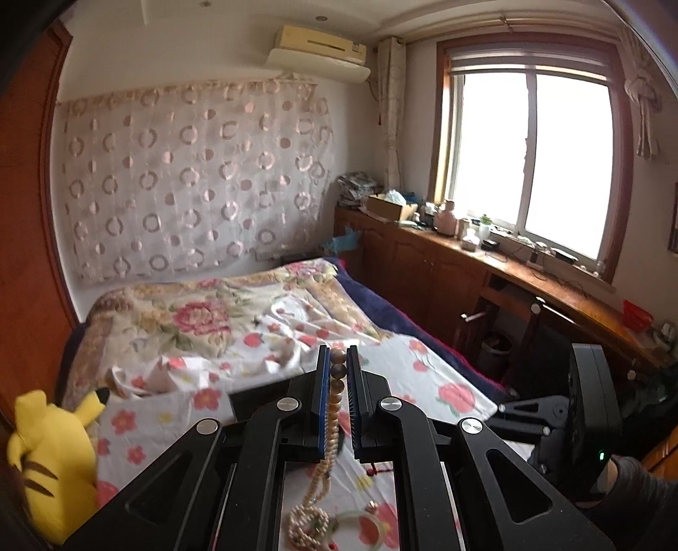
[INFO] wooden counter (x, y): x=530, y=271
